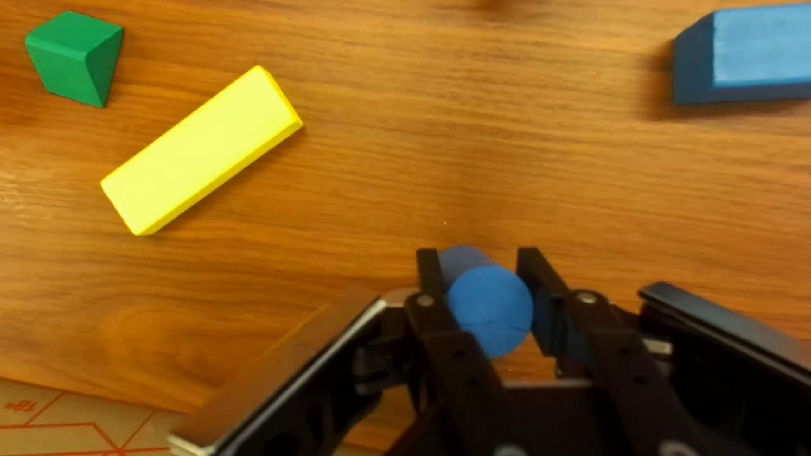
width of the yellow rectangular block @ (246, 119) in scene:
3.2 cm
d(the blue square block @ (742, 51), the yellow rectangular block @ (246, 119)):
20.2 cm
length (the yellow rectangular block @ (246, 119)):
9.4 cm
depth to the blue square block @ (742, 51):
17.5 cm
